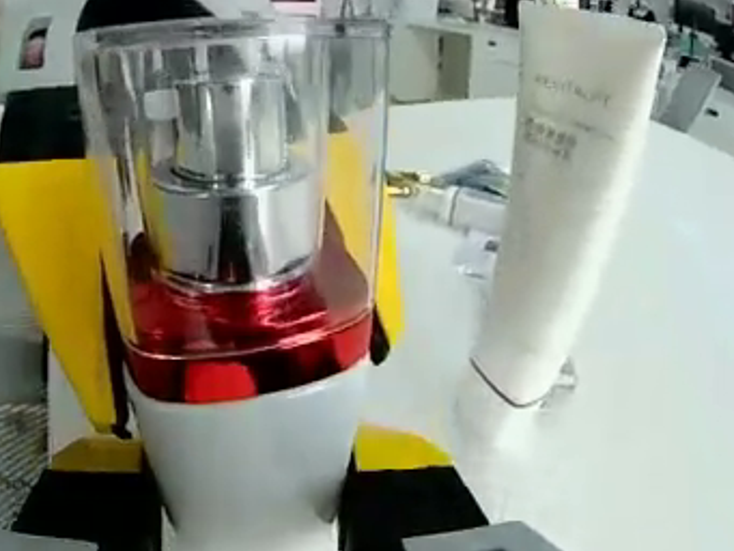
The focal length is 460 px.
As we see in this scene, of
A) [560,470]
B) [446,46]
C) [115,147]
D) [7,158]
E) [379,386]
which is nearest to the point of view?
[115,147]

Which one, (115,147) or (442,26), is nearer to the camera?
(115,147)

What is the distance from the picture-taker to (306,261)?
6.4cm

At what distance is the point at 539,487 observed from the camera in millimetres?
189

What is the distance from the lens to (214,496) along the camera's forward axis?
0.237 ft

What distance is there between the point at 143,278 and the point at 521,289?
0.15 metres

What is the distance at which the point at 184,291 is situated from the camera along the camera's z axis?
5.8cm

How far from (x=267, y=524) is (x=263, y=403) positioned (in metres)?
0.04

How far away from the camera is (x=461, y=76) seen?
3784mm

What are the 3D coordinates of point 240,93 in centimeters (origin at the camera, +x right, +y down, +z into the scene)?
(-1.4, -2.1, 4.9)

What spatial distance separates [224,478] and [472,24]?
4.09m

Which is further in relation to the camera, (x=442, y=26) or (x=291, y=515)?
(x=442, y=26)

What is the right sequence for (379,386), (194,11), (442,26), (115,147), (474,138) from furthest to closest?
(442,26) → (474,138) → (379,386) → (194,11) → (115,147)

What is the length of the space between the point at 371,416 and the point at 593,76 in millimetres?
179

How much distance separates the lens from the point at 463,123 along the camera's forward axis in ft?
2.26

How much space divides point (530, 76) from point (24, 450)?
28.3 centimetres

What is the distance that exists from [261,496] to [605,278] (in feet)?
1.12

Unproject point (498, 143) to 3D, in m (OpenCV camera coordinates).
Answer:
(0.194, -0.179, 0.613)

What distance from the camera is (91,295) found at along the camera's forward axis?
0.08 m

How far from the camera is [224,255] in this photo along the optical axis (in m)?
0.06

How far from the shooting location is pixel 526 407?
7.48 inches

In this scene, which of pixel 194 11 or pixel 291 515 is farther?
pixel 194 11

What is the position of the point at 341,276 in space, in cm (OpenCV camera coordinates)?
(-0.4, 0.0, 6.8)
